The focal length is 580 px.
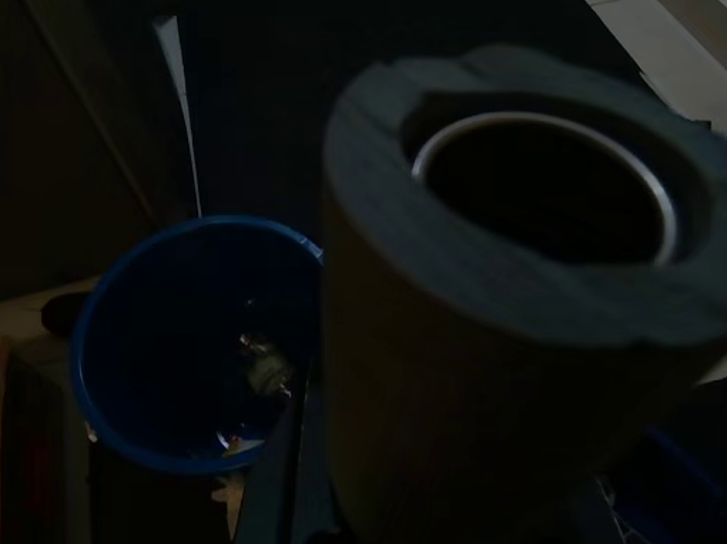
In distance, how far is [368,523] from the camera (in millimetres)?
64

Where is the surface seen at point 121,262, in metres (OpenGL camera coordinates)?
(-0.268, 0.010, -0.643)

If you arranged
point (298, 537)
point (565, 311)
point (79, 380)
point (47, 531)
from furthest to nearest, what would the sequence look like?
point (47, 531) > point (79, 380) > point (298, 537) > point (565, 311)

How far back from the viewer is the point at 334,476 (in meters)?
0.07

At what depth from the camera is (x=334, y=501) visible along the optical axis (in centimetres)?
6.8

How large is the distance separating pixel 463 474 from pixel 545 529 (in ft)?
0.06

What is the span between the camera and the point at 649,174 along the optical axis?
55mm

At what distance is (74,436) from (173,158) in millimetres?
426

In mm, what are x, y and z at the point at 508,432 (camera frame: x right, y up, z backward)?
(12, -14, -51)

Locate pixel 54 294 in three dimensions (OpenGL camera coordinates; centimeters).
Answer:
(-49.9, -3.6, -93.5)

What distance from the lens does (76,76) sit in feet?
2.11

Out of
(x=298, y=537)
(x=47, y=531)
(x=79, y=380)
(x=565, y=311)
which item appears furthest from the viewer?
(x=47, y=531)

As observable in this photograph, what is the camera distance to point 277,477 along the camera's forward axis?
0.235 feet

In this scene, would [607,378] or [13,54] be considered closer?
[607,378]

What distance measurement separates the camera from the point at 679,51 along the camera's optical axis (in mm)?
1141

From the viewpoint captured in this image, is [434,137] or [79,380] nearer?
[434,137]

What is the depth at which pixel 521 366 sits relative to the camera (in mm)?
43

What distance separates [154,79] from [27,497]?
0.62 m

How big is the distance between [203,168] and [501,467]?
105.7 centimetres

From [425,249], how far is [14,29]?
691 millimetres

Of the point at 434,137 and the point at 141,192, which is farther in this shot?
the point at 141,192

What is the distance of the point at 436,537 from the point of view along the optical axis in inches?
2.46
